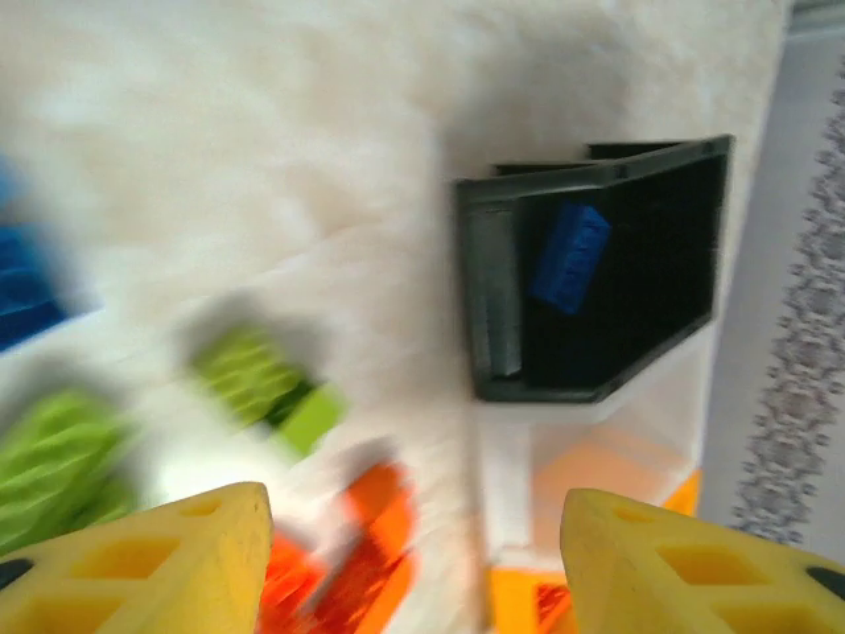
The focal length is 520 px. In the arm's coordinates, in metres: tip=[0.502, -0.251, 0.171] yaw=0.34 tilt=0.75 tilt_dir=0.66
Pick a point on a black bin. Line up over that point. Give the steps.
Black bin: at (482, 303)
Where the gripper would land: (167, 339)
Offset right in the picture ≈ 0.143 m
Offset up in the picture ≈ 0.002 m
Picture right, in the arm's axes = (cos(yaw), sin(yaw)) = (cos(0.34), sin(0.34)) = (0.943, 0.333)
Picture up, in the arm's axes = (-sin(yaw), cos(yaw)) = (-0.333, 0.943)
Move = offset right × picture right + offset up × picture up = 0.143 × (0.943, 0.333) + 0.002 × (-0.333, 0.943) = (0.134, 0.050) m
Target = tip + move = (0.502, -0.251) + (0.134, 0.050) = (0.636, -0.201) m
Distance to move = √(0.134² + 0.050²) = 0.143 m
Already lined up (within 0.02 m)? 0.143 ≥ 0.02, so no
